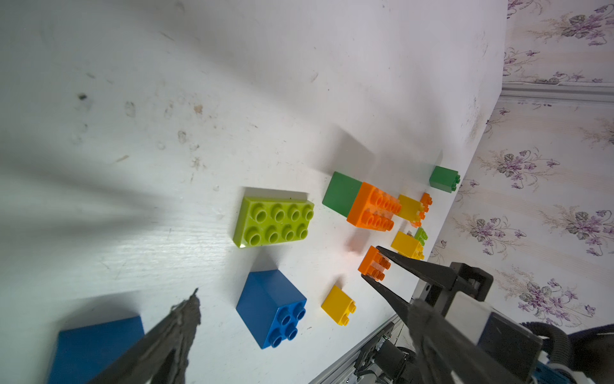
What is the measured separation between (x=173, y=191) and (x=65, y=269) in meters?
0.051

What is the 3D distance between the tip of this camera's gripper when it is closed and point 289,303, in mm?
64

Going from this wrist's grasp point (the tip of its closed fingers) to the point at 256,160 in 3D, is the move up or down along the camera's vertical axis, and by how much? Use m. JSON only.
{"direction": "up", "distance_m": 0.068}

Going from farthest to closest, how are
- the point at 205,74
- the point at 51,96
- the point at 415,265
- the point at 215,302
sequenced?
1. the point at 415,265
2. the point at 215,302
3. the point at 205,74
4. the point at 51,96

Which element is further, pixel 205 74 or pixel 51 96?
pixel 205 74

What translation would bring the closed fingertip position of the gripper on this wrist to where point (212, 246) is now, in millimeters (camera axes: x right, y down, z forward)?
(-59, -16, 44)

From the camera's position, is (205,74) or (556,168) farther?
(556,168)

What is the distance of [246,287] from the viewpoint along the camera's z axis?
16.8 centimetres

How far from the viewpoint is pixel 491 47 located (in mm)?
430

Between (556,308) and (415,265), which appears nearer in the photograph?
(415,265)

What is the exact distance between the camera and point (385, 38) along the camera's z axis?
0.190 meters

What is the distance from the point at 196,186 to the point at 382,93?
18.9cm

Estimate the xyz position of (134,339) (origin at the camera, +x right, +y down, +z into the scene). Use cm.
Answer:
(-8.4, 7.0, 10.7)

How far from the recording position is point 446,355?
0.071 m

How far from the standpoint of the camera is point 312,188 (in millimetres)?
187

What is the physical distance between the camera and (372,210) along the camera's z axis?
0.567 ft

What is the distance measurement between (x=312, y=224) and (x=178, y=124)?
13.7cm

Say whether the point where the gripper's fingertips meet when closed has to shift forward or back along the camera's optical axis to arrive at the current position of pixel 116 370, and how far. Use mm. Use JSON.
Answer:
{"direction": "back", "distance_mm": 35}

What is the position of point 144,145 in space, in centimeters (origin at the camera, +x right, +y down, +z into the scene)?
(-7.2, -1.9, 9.7)

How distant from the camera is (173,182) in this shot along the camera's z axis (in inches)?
4.34

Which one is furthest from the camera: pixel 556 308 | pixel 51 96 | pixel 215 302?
pixel 556 308

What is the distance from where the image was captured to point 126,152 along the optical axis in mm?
94

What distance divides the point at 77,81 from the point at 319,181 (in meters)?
0.151

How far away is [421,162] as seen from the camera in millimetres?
361

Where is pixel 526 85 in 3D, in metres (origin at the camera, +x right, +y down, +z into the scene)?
(0.688, -0.300, 0.659)

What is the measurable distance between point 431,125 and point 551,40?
1.616ft

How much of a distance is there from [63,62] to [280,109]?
95mm
